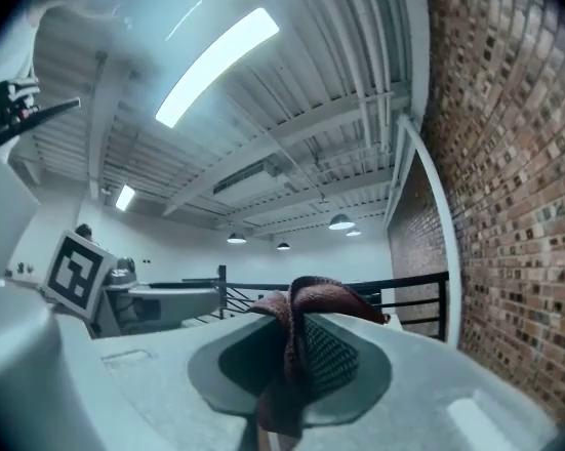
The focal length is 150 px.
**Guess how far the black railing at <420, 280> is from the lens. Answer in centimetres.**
101.0

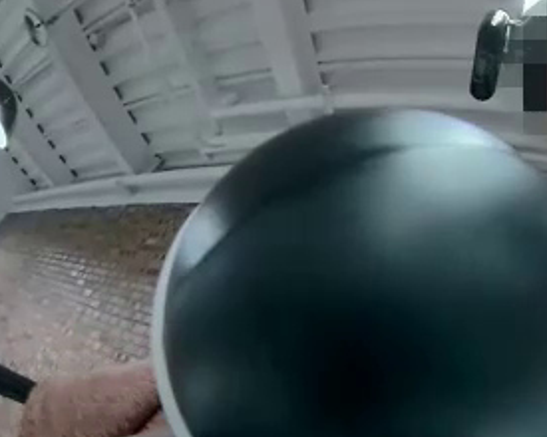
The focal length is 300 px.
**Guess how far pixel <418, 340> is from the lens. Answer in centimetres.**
6.0

